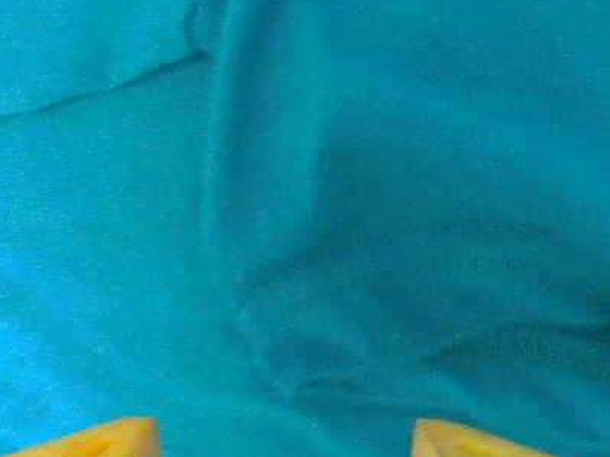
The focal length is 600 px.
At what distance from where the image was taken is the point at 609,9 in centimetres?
9.1

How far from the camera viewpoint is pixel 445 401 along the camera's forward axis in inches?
4.36

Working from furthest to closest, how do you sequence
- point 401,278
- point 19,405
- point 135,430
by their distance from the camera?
point 19,405
point 401,278
point 135,430

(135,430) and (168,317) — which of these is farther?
(168,317)

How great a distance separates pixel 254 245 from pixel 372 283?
2.3 centimetres

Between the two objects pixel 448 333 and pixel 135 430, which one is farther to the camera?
pixel 448 333

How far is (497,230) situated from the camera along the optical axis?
0.333 feet

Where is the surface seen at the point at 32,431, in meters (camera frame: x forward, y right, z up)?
(0.140, -0.065, -0.049)

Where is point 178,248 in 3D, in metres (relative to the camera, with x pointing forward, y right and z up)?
(0.119, -0.025, -0.004)

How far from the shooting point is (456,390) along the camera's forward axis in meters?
0.110

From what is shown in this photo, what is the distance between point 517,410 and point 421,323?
0.023 m

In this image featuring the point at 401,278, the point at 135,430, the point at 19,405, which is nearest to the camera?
the point at 135,430

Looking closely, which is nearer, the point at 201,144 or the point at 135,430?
the point at 135,430

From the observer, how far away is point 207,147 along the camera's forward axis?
11.3cm

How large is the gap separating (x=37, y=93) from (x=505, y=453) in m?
0.107

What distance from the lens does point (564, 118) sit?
96 mm

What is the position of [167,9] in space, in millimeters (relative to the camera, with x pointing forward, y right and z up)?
(109, -25, 40)

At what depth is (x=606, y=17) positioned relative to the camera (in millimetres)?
91

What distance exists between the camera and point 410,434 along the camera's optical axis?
0.376 ft

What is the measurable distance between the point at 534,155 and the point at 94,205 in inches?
3.31

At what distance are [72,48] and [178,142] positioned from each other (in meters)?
0.028

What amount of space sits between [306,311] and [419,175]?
33mm

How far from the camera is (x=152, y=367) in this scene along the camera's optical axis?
0.416ft
